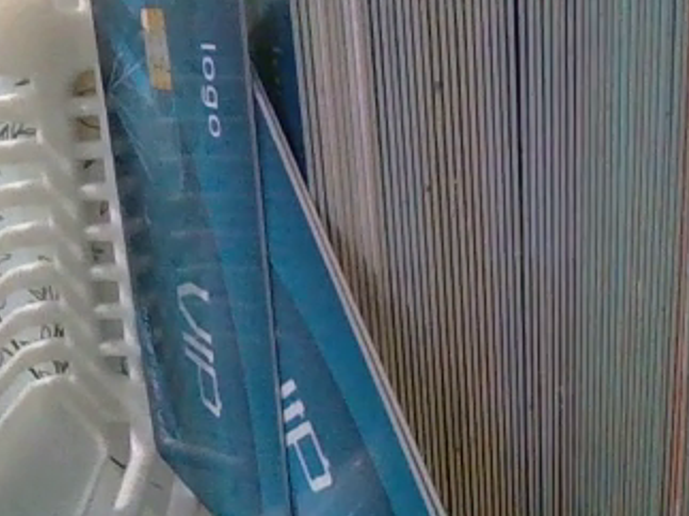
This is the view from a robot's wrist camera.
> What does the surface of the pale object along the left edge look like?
It has a row of raised ribs with gaps between them.
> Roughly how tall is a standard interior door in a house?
A standard interior door is about 2 metres tall.
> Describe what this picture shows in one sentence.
A close-up of blue plastic-looking cards leaning beside a tightly packed stack of thin cards seen edge-on, with a ribbed white part at the left.
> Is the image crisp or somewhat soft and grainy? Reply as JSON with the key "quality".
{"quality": "somewhat soft and grainy"}
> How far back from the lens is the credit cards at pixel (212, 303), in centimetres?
9 cm
